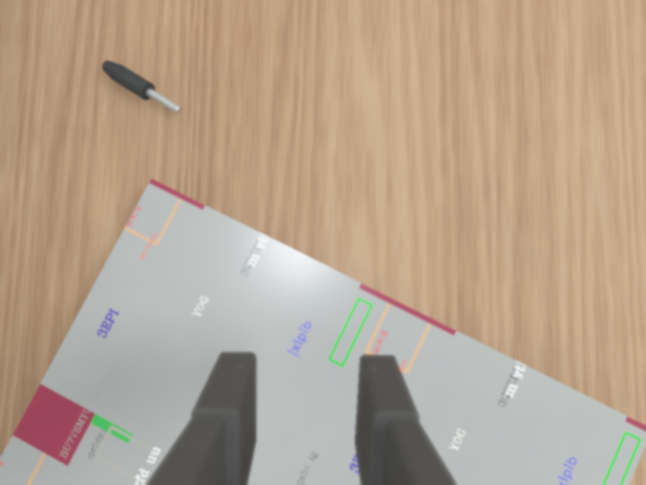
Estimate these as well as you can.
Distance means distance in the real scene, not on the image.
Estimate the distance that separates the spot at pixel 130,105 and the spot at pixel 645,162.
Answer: Close to 9.7 inches.
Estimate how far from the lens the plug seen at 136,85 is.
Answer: 6.9 inches from the camera.
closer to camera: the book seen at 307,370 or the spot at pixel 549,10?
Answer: The book seen at 307,370 is nearer the lens.
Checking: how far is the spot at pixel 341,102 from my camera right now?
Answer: The camera is 7.1 inches from the spot at pixel 341,102.
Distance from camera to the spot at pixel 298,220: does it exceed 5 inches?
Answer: Yes
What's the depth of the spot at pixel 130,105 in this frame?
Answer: About 7.2 inches.
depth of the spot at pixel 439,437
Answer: Depth: 6.1 inches.
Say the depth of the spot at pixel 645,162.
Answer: 6.9 inches or so.
